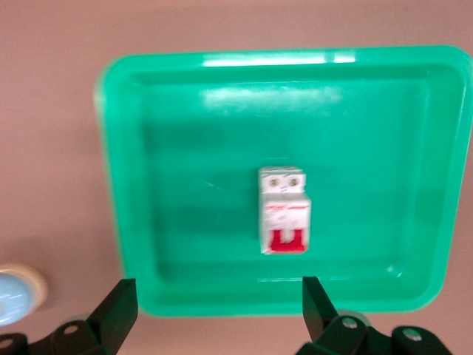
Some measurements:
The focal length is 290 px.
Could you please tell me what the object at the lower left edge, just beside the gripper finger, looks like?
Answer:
It is a blurry round object with a pale blue face and a beige rim.
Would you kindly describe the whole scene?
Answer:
A green rectangular tray lies on a plain pinkish surface, with a small white and red circuit breaker inside it. A round, pale blue object with a beige rim is partly visible at the lower left. Two black gripper fingers reach in from the bottom of the view.
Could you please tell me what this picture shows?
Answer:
It shows a green plastic tray holding a white and red circuit breaker, with black gripper fingers at the bottom edge and a round object at the lower left.
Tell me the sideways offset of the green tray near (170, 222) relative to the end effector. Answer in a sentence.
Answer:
Centering the tool tip on the green tray near (170, 222) calls for a sideways translation of 2.4 inches left.
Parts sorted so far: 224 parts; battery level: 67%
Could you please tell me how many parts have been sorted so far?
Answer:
224 parts
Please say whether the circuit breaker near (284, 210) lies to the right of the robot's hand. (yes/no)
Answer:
Yes
